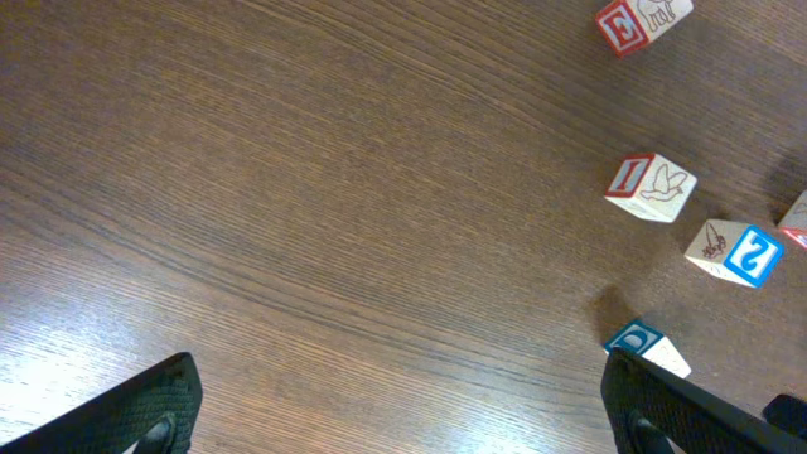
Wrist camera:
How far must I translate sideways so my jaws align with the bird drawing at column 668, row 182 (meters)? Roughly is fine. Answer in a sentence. The off-center distance of the bird drawing at column 668, row 182 from the gripper centerline is 0.15 m to the right.
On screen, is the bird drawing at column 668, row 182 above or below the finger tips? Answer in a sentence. In the camera image, the bird drawing at column 668, row 182 is above the finger tips.
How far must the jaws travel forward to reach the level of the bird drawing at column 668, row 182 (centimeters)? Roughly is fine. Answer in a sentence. For the fingertips to be even with the bird drawing at column 668, row 182, the arm must advance 15 cm.
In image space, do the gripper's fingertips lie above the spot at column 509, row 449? Yes.
